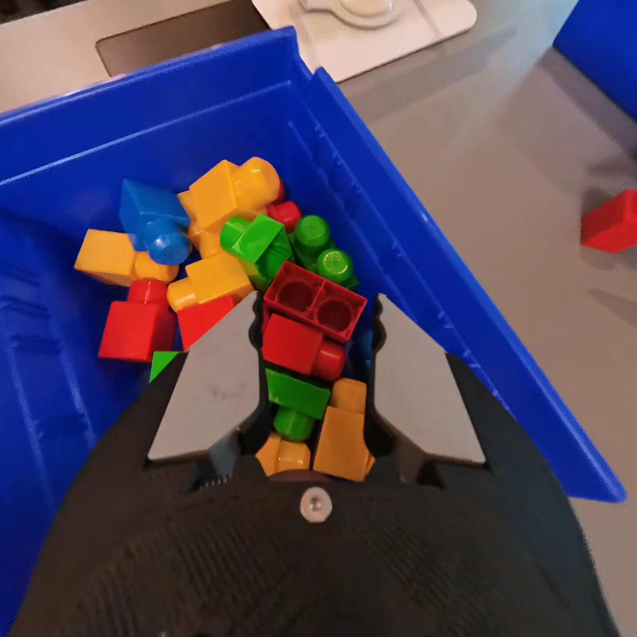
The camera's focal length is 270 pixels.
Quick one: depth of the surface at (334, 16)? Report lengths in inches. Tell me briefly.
The surface at (334, 16) is at a depth of 11.8 in.
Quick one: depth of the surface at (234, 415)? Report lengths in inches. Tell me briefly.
The surface at (234, 415) is at a depth of 2.8 in.
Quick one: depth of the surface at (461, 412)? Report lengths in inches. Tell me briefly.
The surface at (461, 412) is at a depth of 2.8 in.
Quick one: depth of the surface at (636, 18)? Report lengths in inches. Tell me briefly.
The surface at (636, 18) is at a depth of 9.7 in.
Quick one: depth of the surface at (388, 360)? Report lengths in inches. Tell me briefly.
The surface at (388, 360) is at a depth of 3.5 in.
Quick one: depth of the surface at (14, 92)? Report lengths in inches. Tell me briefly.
The surface at (14, 92) is at a depth of 10.3 in.
